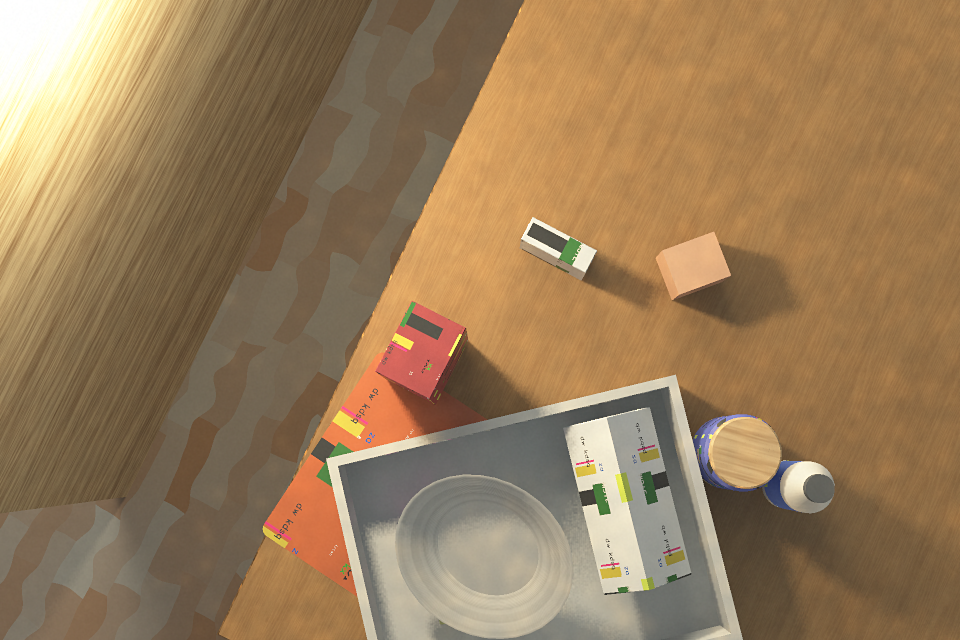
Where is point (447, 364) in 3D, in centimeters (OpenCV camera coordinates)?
(-3.4, 4.7, 143.4)

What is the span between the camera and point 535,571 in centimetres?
149.6

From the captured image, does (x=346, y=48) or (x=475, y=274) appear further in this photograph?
(x=346, y=48)

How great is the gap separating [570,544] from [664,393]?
0.20 metres

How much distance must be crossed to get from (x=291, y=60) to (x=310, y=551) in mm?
828

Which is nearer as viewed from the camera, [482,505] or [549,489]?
[482,505]

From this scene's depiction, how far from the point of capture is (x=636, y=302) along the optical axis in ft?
5.29

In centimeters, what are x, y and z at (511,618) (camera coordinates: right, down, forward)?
(3.5, 33.0, 151.3)

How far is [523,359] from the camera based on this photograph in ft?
5.27

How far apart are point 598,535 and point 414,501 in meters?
0.21

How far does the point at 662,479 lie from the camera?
1.53 m

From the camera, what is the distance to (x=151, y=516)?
2.32 metres

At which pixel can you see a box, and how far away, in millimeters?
(423,352), 1435 millimeters

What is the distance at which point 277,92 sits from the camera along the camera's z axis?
208.3cm

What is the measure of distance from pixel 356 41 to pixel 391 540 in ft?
3.64

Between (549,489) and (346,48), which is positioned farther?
(346,48)

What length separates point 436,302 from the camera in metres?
1.61

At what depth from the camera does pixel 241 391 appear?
7.689ft
